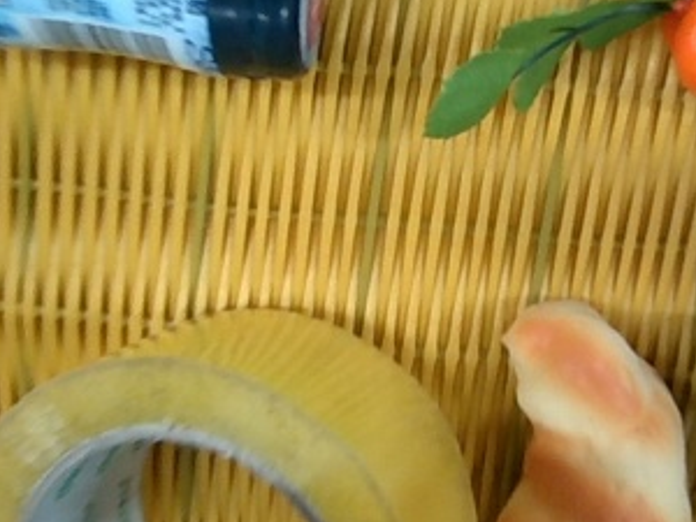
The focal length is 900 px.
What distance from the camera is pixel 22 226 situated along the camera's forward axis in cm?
24.6

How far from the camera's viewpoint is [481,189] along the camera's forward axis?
0.743 ft

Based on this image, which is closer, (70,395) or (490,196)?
(70,395)

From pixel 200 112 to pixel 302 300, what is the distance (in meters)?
0.055

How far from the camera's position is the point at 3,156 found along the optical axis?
242mm

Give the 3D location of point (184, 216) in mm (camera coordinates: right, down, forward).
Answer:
(-41, -11, 239)

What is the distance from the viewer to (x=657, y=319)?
0.754 feet

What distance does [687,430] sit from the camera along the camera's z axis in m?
0.237

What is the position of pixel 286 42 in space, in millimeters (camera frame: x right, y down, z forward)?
(-12, -44, 184)

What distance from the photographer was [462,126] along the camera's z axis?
0.201 m

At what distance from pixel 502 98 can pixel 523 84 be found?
0.051 feet

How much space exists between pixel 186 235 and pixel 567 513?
121 mm

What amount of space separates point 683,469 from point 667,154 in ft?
0.262

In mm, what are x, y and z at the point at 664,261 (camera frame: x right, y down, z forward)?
(83, 0, 225)

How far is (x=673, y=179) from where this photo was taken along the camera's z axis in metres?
0.222

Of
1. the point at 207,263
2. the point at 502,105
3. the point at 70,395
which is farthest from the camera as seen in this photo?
the point at 207,263

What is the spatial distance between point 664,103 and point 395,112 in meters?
0.067

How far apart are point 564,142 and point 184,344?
0.340 feet

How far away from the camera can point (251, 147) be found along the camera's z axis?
233mm

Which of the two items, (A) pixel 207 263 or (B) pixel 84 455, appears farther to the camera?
(A) pixel 207 263

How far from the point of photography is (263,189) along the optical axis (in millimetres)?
234

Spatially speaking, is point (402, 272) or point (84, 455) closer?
point (84, 455)

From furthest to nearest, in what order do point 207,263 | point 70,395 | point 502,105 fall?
1. point 207,263
2. point 502,105
3. point 70,395
